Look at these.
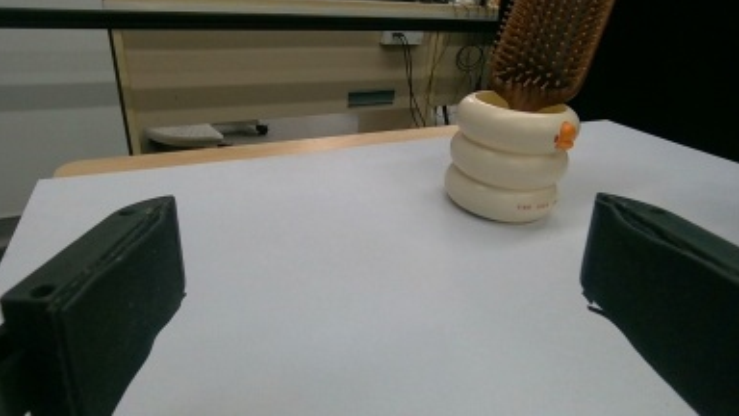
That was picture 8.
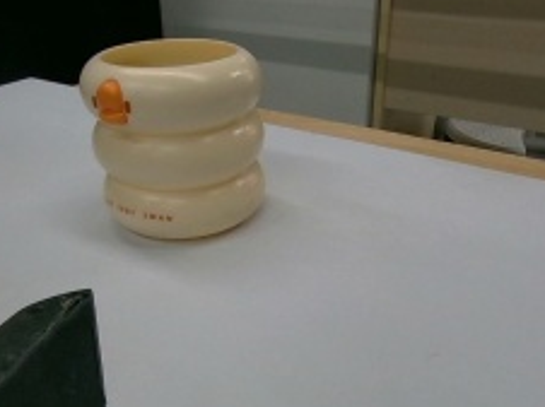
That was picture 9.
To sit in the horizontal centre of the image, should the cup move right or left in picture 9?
right

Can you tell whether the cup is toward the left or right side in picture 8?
right

